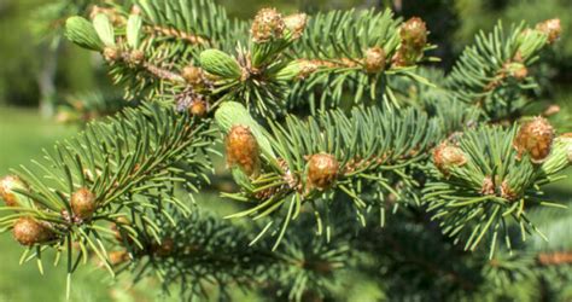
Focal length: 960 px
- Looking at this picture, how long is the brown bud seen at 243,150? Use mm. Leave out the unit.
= 19
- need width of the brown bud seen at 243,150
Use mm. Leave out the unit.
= 12
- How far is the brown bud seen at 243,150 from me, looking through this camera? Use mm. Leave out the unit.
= 345
